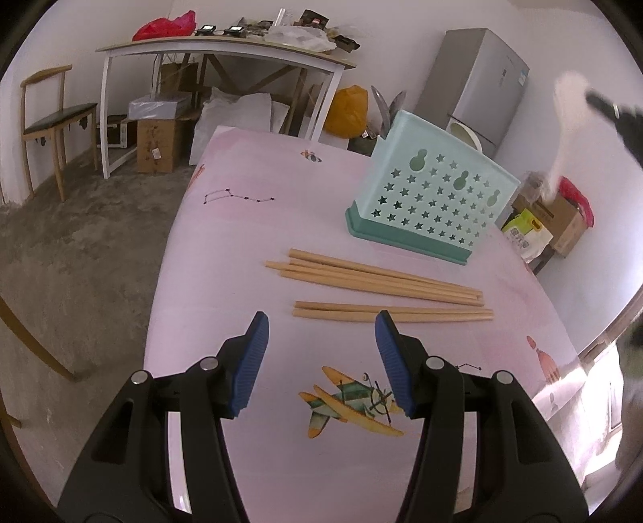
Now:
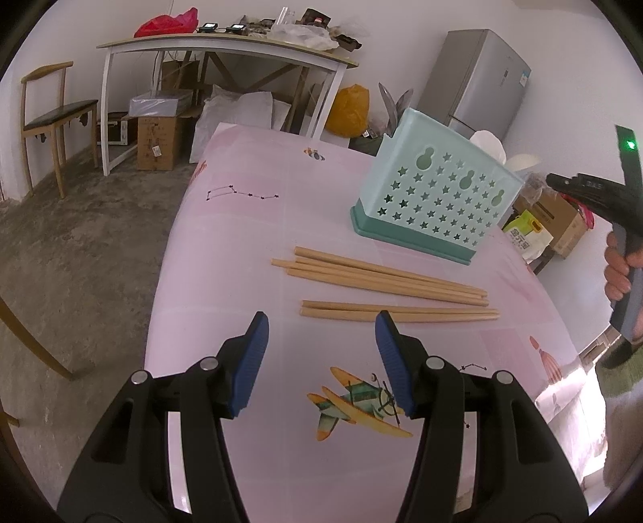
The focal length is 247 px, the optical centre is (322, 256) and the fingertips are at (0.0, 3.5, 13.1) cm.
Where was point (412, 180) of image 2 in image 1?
[406, 181]
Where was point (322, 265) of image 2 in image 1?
[316, 267]
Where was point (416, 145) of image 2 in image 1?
[409, 146]
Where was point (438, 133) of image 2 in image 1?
[430, 135]
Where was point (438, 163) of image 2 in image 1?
[431, 164]
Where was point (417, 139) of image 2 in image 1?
[410, 141]
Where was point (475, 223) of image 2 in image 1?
[471, 224]
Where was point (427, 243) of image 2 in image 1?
[422, 244]
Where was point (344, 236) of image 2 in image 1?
[339, 238]
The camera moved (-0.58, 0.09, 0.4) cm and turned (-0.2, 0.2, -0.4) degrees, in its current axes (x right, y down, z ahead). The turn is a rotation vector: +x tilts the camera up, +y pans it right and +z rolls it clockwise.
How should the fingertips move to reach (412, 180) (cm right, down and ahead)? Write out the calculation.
Same point in image 1: (406, 181)
Lens distortion: small
With the camera's turn undone = (406, 181) rotated by (0.2, -0.2, 0.4) degrees = (406, 181)
Shift in x = 406 - 412 = -6 px, too small to triangulate
Estimated depth ~ 22.4 cm
Right of the camera ~ 8.9 cm
Down from the camera ~ -7.5 cm
Offset = (right, down, depth) - fingertips = (8.9, -7.5, 22.4) - (0.0, 3.5, 13.1) = (8.9, -11.0, 9.3) cm
Between the fingers? no
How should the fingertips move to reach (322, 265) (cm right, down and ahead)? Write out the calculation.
Same point in image 1: (316, 267)
Lens distortion: small
With the camera's turn undone = (316, 267) rotated by (0.2, -0.2, 0.4) degrees = (315, 266)
Shift in x = 315 - 322 = -7 px, too small to triangulate
Estimated depth ~ 20.6 cm
Right of the camera = (x - centre x) * depth / focal length = (322 - 322) * 20.6 / 247 = 0.0 cm
Down from the camera = (y - centre y) * depth / focal length = (265 - 256) * 20.6 / 247 = 0.8 cm
Offset = (right, down, depth) - fingertips = (0.0, 0.8, 20.6) - (0.0, 3.5, 13.1) = (0.0, -2.7, 7.5) cm
Between the fingers? no
